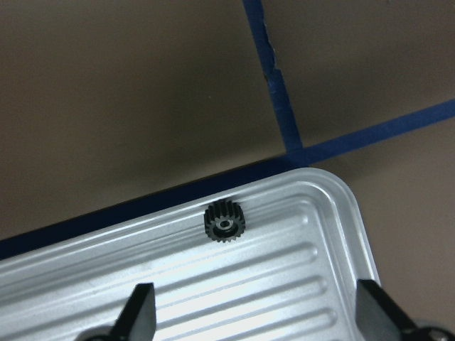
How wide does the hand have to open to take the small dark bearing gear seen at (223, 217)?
I'd say 2.1 centimetres.
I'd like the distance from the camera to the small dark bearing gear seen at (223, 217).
Approximately 17.2 centimetres.
